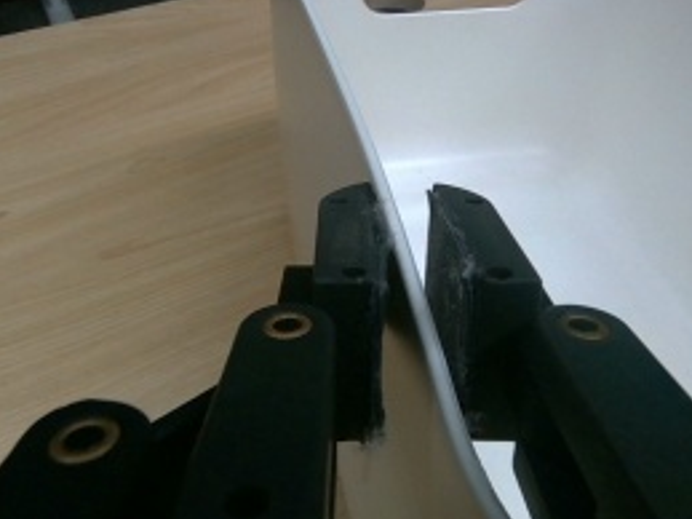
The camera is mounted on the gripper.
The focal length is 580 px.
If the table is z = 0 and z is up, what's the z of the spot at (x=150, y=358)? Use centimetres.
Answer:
0.0 cm
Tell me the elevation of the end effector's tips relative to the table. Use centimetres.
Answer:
12.5 cm
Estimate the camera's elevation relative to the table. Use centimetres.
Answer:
21.0 cm
